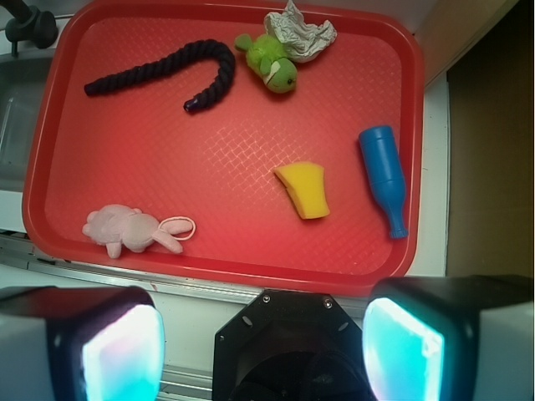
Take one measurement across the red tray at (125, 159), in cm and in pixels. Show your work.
True span ≈ 43.0 cm
Edge pixels: (39, 117), (420, 161)
Span in pixels = sqrt((420 - 39)^2 + (161 - 117)^2) = 384 px
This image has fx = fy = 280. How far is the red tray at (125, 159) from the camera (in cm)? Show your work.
Depth = focal length * true span / span in pixels = 280 * 43.0 / 384 = 31.4 cm
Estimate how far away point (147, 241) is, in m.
0.28
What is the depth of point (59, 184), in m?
0.31
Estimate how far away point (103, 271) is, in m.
0.30
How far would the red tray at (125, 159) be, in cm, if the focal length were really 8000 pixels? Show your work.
Depth = focal length * true span / span in pixels = 8000 * 43.0 / 384 = 895.8 cm
